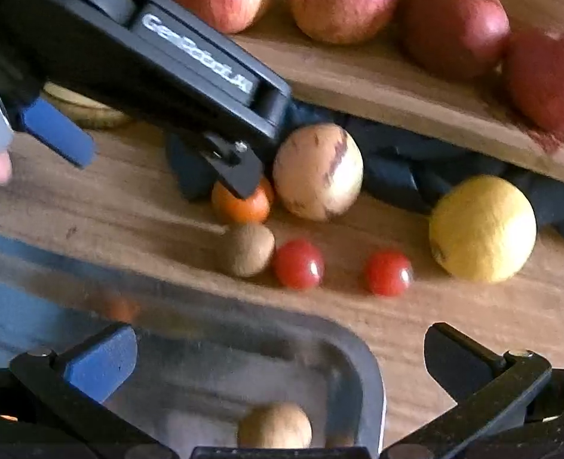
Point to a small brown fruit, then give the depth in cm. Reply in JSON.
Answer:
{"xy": [275, 426], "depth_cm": 16.0}

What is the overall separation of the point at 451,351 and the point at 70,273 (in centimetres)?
17.5

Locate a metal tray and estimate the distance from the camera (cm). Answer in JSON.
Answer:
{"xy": [358, 381], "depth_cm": 18.4}

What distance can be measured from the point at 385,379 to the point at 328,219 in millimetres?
100

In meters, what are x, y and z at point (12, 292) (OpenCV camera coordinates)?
(-0.141, 0.034, 0.203)

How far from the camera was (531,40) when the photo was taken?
209 millimetres

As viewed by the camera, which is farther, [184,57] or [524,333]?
[524,333]

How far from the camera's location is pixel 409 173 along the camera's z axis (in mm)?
262

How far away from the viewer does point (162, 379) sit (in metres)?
0.188

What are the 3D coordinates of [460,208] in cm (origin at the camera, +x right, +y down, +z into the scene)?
(9.2, -1.0, 21.7)

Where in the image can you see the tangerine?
(242,204)

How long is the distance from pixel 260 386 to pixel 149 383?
0.050 meters

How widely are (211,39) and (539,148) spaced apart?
196mm

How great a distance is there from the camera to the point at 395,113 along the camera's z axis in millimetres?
229

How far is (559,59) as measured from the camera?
0.194 metres

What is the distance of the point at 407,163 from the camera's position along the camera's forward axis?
0.260 metres

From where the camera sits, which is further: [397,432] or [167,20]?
[397,432]

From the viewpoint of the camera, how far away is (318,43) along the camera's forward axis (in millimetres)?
258

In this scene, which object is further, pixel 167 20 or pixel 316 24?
pixel 316 24

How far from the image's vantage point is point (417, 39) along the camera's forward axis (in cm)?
23.7
